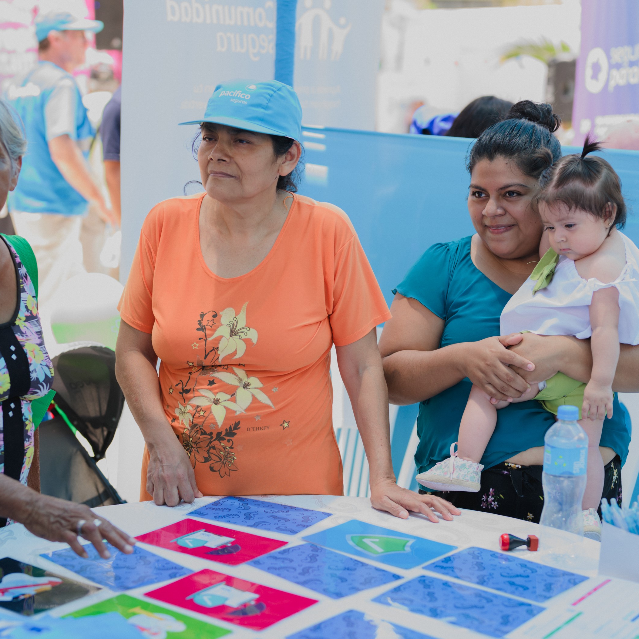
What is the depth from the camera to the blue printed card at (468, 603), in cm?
149.6
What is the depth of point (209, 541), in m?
1.79
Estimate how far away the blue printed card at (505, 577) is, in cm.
164.7
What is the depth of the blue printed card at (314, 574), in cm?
163.7
